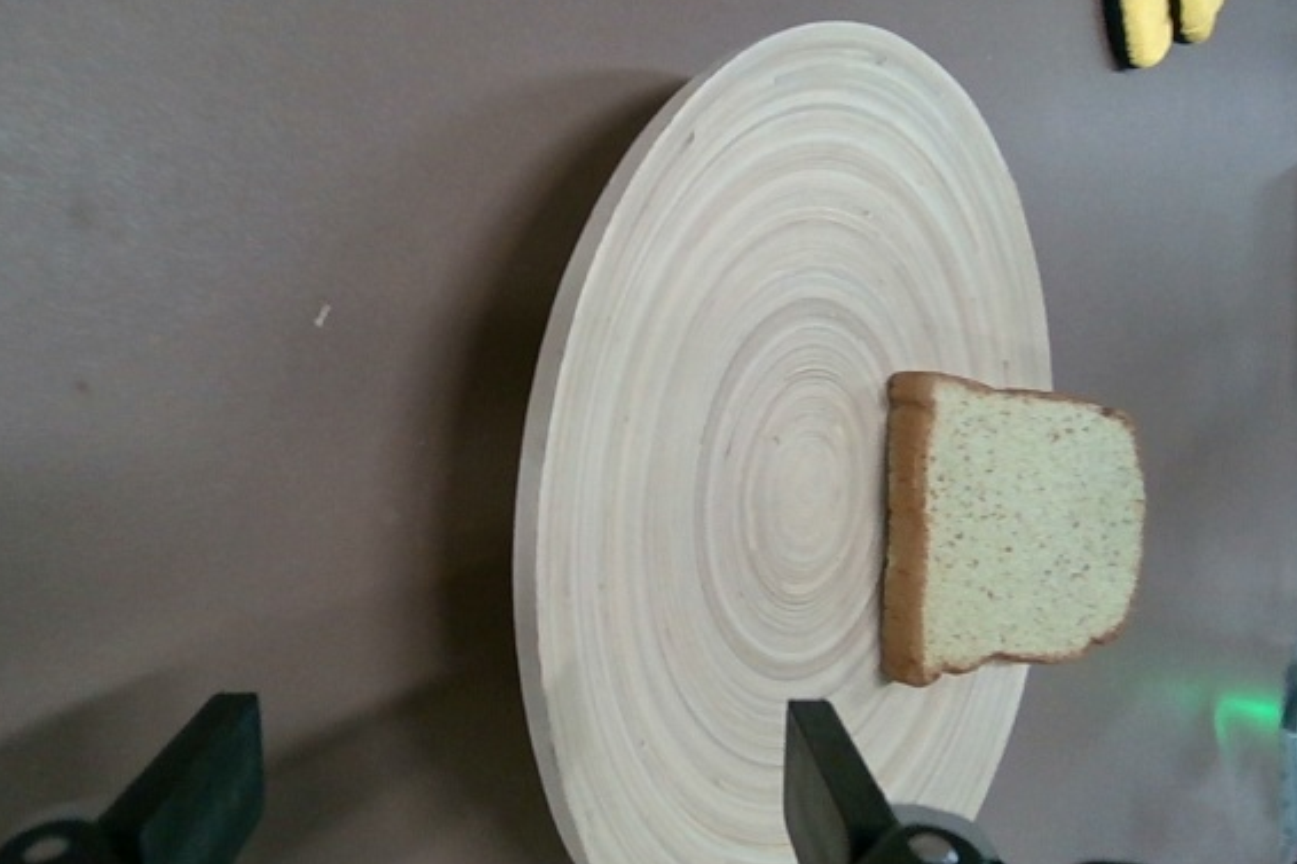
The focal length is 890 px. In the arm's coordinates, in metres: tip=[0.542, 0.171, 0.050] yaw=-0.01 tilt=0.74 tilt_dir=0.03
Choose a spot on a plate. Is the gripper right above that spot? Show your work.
Plate: at (736, 466)
Spot straight below the gripper: (359, 633)
Gap right in the image ≈ 0.126 m
Gap up in the image ≈ 0.027 m
Image right, in the arm's axes = (cos(yaw), sin(yaw)) = (cos(-0.01), sin(-0.01)) = (1.000, -0.010)
Image up, in the arm's axes = (-sin(yaw), cos(yaw)) = (0.010, 1.000)
Move = gap right × image right + gap up × image up = 0.126 × (1.000, -0.010) + 0.027 × (0.010, 1.000) = (0.126, 0.026) m
Target = tip + move = (0.542, 0.171) + (0.126, 0.026) = (0.668, 0.197) m
Length of the move = √(0.126² + 0.026²) = 0.129 m
Lined up (within 0.02 m)? 0.129 ≥ 0.02, so no
